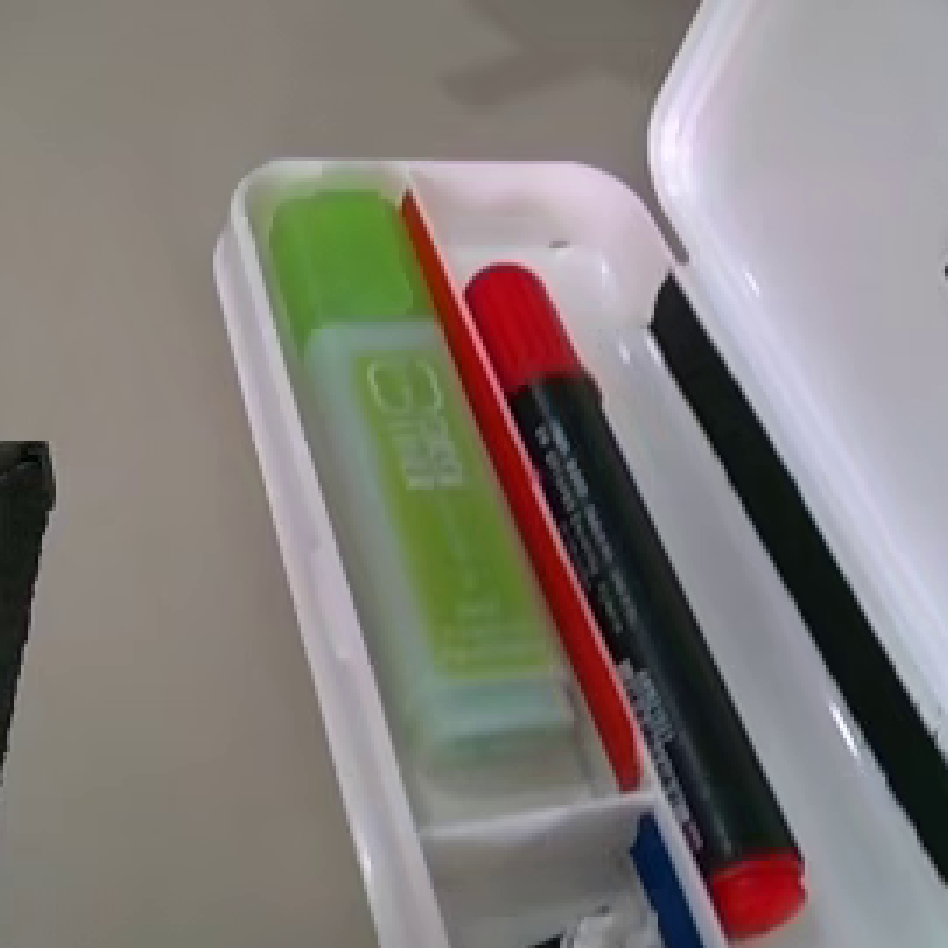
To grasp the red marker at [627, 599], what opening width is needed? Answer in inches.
0.6 inches
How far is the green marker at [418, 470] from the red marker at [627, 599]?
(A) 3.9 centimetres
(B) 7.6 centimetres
(A) 3.9 centimetres
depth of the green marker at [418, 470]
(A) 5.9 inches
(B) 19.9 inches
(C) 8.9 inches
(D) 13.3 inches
(C) 8.9 inches
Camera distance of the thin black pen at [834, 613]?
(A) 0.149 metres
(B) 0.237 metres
(B) 0.237 metres
